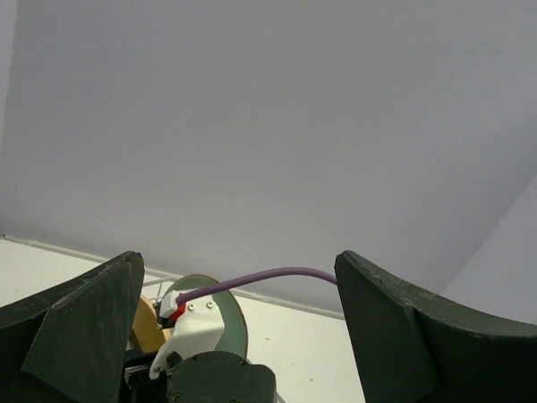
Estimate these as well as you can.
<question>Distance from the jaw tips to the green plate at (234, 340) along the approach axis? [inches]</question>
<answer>4.1 inches.</answer>
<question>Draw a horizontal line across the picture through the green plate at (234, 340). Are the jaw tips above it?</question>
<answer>Yes.</answer>
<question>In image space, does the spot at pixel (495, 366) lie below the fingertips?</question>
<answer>Yes.</answer>
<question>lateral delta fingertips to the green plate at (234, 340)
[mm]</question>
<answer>Left 22 millimeters.</answer>
